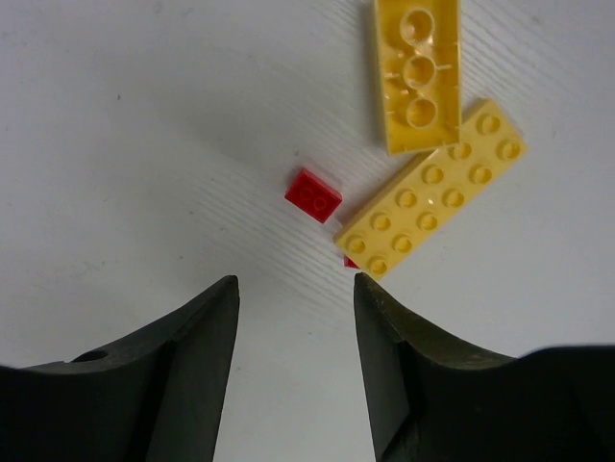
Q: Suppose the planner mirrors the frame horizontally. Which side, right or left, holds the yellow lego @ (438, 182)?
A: left
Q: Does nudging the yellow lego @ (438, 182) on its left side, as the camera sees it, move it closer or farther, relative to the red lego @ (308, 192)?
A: farther
